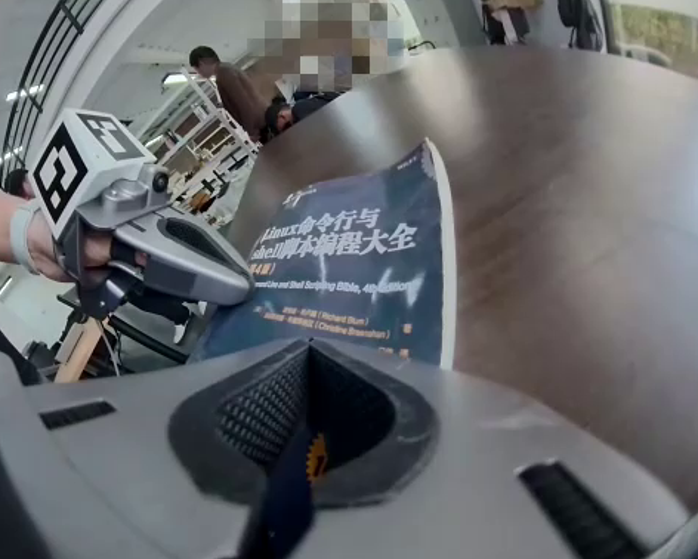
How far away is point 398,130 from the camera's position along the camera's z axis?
11.64 inches

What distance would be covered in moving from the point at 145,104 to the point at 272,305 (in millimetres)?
5882

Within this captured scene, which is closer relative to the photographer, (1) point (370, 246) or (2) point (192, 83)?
(1) point (370, 246)

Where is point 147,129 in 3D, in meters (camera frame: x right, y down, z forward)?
(-2.214, -1.591, 1.485)

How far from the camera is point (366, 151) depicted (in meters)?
0.302

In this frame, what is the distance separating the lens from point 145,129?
1465 millimetres

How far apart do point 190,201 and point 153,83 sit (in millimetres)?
2767

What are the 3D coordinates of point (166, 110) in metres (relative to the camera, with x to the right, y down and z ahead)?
(-1.972, -1.801, 1.483)

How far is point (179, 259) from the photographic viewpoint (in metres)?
0.114

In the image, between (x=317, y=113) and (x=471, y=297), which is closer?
(x=471, y=297)

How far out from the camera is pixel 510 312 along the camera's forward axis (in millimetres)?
121

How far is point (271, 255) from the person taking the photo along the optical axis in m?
0.185

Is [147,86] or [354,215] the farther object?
[147,86]

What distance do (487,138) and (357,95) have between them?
22.45 inches

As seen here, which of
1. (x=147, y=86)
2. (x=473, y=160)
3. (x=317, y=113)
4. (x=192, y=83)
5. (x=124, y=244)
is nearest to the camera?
(x=124, y=244)

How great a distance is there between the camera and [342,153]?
33.9cm

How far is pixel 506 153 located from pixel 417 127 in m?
0.148

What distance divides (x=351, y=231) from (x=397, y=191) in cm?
4.9

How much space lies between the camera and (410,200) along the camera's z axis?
15.6 cm

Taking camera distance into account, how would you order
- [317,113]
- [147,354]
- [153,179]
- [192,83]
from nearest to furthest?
[153,179], [317,113], [192,83], [147,354]

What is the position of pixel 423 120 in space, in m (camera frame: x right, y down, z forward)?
(0.122, -0.231, 0.281)

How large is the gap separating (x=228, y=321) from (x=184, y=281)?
49 millimetres

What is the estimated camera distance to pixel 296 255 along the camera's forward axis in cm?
17.2
